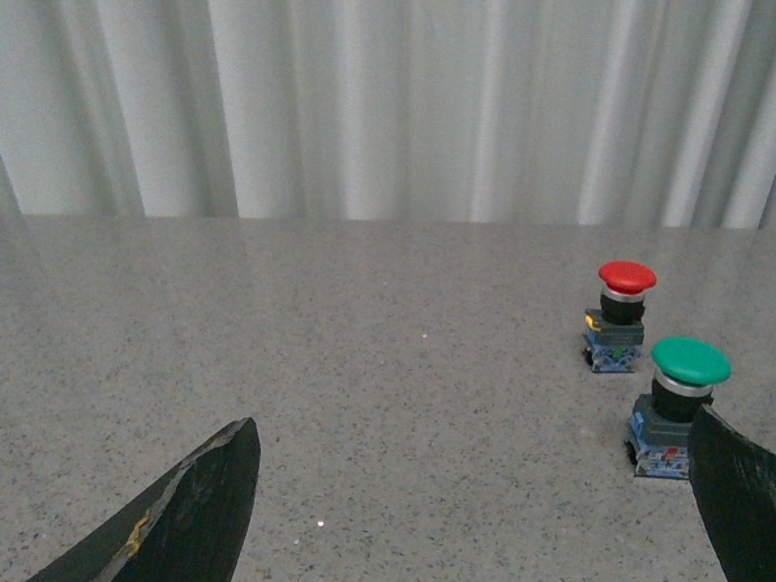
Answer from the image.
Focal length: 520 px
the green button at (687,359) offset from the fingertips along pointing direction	14.1 centimetres
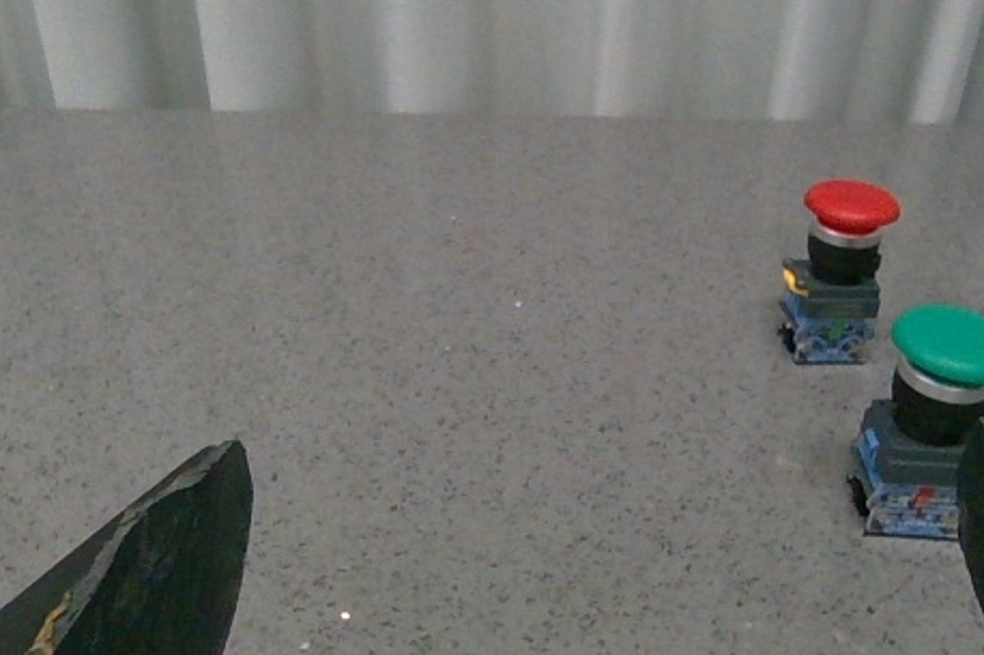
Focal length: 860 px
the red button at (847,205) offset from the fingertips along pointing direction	24.5 centimetres
